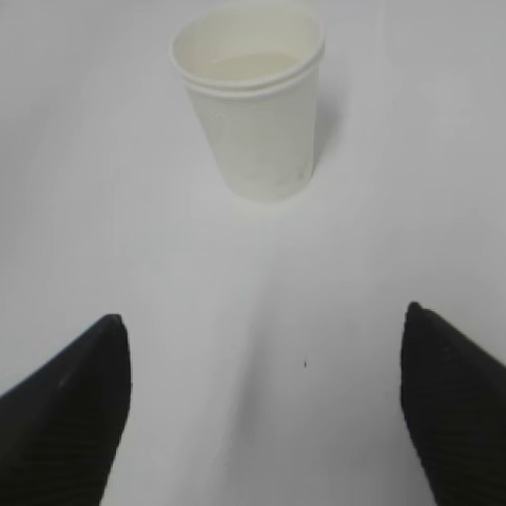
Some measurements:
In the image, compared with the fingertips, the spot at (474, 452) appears lower.
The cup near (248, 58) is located 19.6 cm from the end effector's fingertips.
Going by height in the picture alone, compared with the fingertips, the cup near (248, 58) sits higher.
